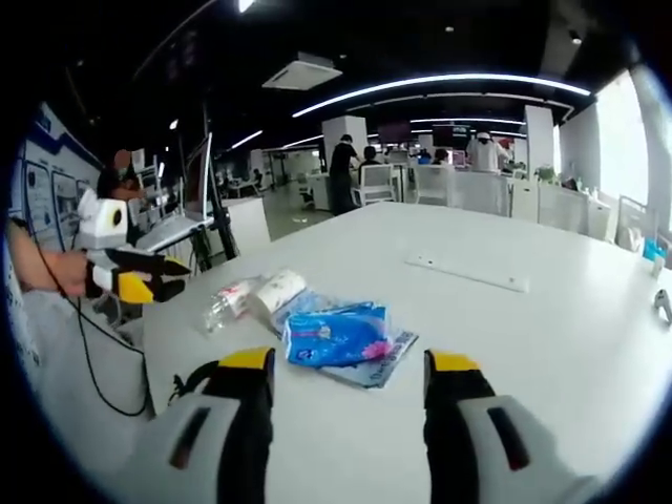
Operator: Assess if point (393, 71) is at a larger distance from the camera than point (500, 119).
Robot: no
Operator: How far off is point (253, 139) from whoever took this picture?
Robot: 4960 millimetres
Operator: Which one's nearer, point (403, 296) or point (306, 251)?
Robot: point (403, 296)
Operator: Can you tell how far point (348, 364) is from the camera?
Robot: 249 millimetres
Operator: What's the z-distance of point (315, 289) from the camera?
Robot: 440 millimetres
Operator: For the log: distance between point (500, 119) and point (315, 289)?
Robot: 6140 millimetres
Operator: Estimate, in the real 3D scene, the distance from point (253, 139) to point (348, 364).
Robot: 6232 millimetres
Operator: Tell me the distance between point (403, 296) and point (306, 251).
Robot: 339 millimetres
